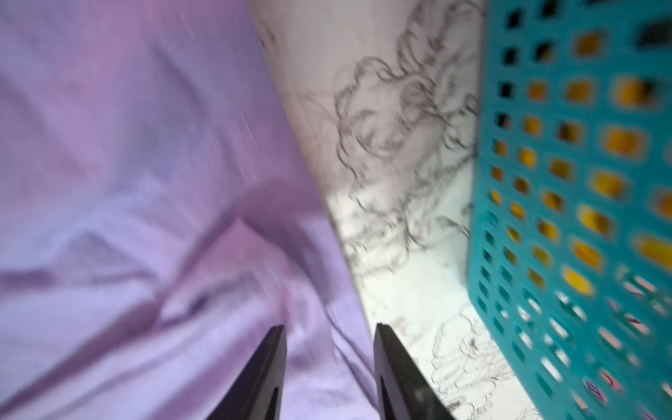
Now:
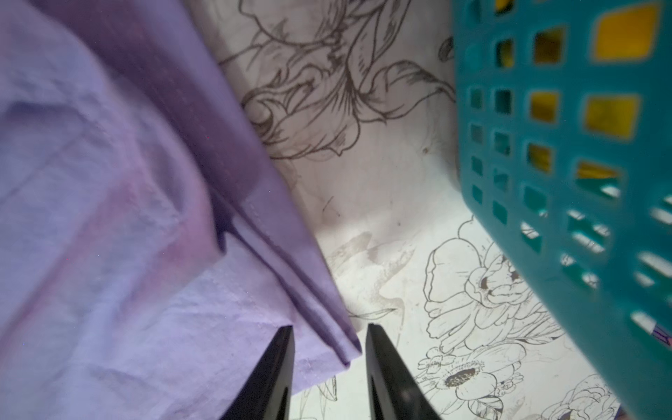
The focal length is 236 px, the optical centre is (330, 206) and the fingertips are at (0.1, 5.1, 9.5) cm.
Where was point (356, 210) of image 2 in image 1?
[397, 304]
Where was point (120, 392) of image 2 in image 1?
out of view
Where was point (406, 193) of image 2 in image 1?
[430, 291]
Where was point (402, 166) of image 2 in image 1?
[430, 275]
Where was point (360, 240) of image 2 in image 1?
[396, 321]
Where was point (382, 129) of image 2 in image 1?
[422, 255]
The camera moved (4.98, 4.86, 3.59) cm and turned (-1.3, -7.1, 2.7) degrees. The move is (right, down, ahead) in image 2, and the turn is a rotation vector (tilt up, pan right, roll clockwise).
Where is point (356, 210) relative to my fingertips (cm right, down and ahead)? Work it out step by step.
Same point in image 1: (397, 304)
Lens distortion: small, but non-square pixels can throw off triangulation
Depth ≈ 10.4 cm
Right of the camera = (x − centre x) × depth ÷ focal length = (356 − 330) × 10.4 ÷ 236 = 1.1 cm
Down from the camera = (y − centre y) × depth ÷ focal length = (210 − 206) × 10.4 ÷ 236 = 0.2 cm
Offset = (right, down, depth) − fingertips = (1.1, 0.2, 10.4) − (0.1, 5.1, 9.5) = (1.0, -4.9, 0.9) cm
Between the fingers? no
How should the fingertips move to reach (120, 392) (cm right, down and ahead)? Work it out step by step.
Same point in image 1: out of view, so can't triangulate
Depth ≈ 10.5 cm
Right of the camera ≈ -9.3 cm
Down from the camera ≈ 7.7 cm
Offset = (right, down, depth) − fingertips = (-9.3, 7.7, 10.5) − (0.1, 5.1, 9.5) = (-9.4, 2.6, 1.0) cm
Between the fingers? no
